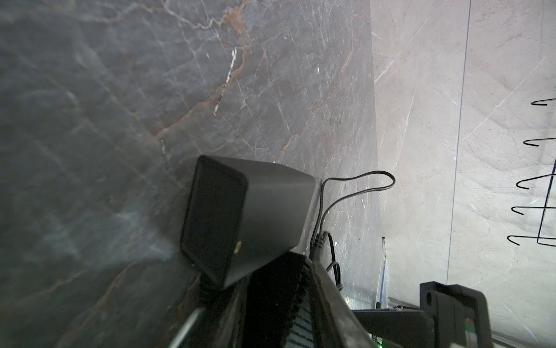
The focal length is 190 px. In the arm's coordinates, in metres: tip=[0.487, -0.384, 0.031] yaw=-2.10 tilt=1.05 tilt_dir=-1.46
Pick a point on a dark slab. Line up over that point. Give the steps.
Dark slab: pixel (136, 86)
Where the gripper would land: (275, 277)
Error right in the image ~ -0.057 m
Error up in the image ~ 0.071 m
Image right, in the arm's axes = (cos(yaw), sin(yaw)) = (cos(-2.10), sin(-2.10)) = (-0.505, -0.863)
Image up, in the arm's axes = (-sin(yaw), cos(yaw)) = (0.863, -0.505)
Move = error right * image right + error up * image up = -0.057 * (-0.505, -0.863) + 0.071 * (0.863, -0.505) = (0.090, 0.013) m
New position = tip + move = (0.487, -0.384) + (0.090, 0.013) = (0.577, -0.371) m
Length of the move = sqrt(0.090**2 + 0.013**2) = 0.091 m
Lined up before moving (within 0.02 m)? 0.091 >= 0.02, so no
